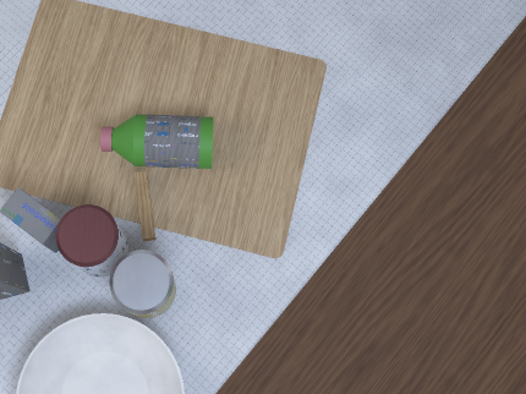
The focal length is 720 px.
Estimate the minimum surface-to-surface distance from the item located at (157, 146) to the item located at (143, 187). 0.5 cm.
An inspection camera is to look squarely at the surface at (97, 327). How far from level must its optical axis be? 41 degrees.
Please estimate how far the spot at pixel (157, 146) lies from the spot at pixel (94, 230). 13.8 cm.
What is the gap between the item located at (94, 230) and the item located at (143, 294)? 0.9 cm.
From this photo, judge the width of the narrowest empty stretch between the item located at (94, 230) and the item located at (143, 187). 1.9 cm.
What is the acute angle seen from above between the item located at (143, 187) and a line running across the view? 81 degrees.
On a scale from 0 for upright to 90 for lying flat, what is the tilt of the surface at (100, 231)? 90 degrees.
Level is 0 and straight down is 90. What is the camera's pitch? 77 degrees.
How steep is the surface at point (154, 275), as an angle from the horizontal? 0 degrees.
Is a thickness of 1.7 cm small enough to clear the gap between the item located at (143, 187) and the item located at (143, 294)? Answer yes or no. Yes.
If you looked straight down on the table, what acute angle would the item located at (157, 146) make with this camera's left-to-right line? 1 degree.
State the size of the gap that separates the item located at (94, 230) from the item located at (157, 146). 7.2 cm.
